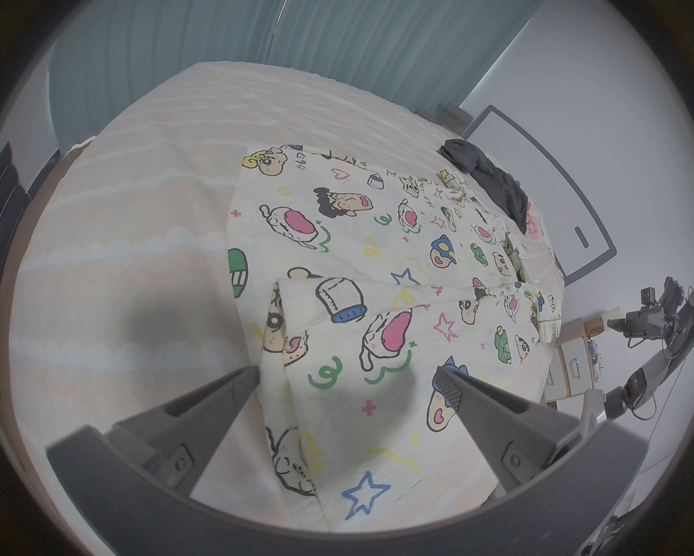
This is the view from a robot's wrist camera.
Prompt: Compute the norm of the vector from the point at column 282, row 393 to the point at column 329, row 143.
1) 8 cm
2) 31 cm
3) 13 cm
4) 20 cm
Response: 2

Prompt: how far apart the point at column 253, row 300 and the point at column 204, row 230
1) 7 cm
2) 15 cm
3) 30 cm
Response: 1

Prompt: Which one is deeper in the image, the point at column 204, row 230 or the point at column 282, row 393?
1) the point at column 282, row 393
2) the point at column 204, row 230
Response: 2

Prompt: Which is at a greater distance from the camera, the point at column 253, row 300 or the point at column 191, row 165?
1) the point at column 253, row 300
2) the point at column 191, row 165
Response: 2

